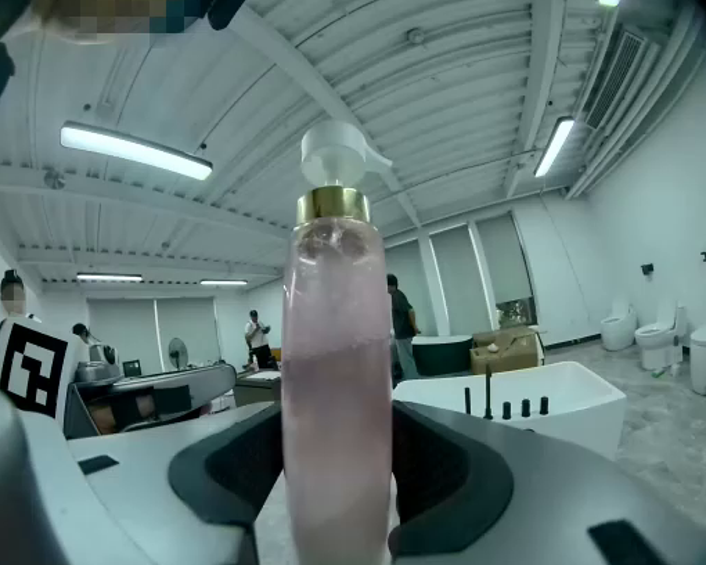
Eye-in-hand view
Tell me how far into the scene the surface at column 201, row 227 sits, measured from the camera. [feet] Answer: 8 feet
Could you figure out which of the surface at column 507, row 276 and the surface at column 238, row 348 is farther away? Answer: the surface at column 238, row 348
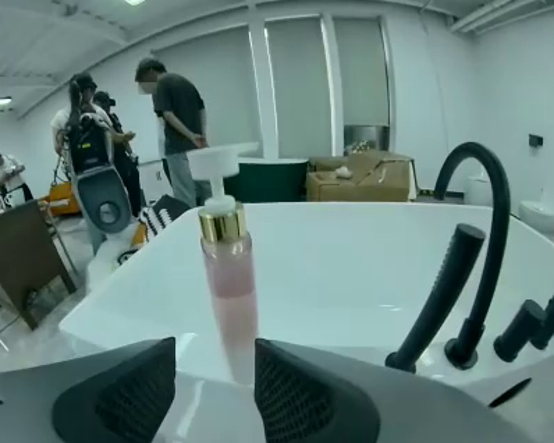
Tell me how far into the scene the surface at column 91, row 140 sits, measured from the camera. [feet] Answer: 3 feet
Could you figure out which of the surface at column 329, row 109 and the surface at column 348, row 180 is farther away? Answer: the surface at column 329, row 109
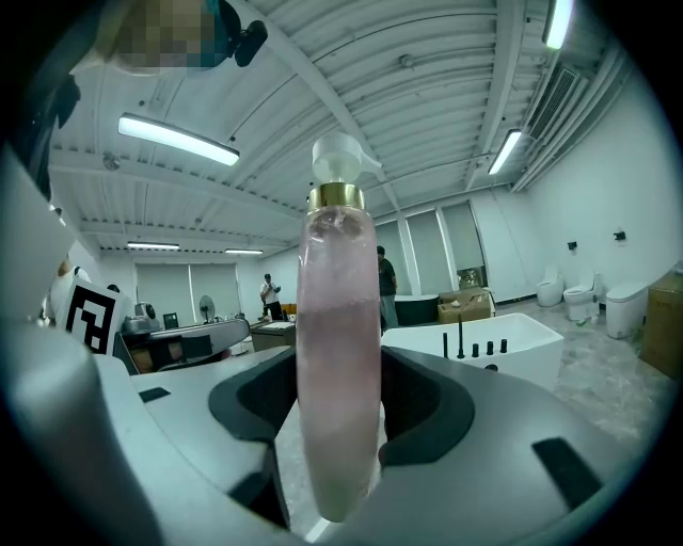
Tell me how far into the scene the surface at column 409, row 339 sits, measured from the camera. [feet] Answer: 4 feet
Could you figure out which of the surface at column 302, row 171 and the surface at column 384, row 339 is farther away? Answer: the surface at column 302, row 171
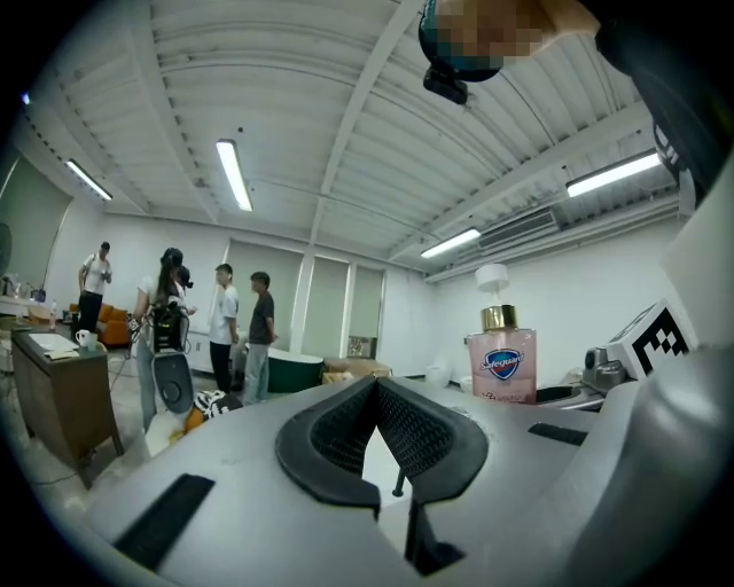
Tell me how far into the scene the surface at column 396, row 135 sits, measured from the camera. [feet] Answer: 4 feet
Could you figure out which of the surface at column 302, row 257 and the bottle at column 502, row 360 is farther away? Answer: the surface at column 302, row 257
